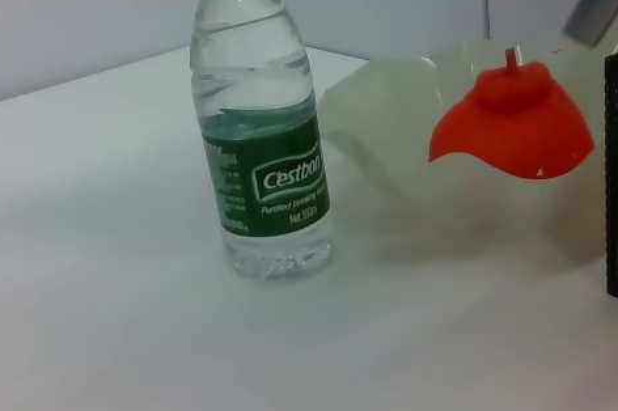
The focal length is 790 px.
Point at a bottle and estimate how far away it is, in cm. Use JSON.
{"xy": [252, 70], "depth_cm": 37.4}
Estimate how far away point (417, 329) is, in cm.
36.4
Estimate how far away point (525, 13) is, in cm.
58.5
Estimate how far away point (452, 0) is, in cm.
64.4
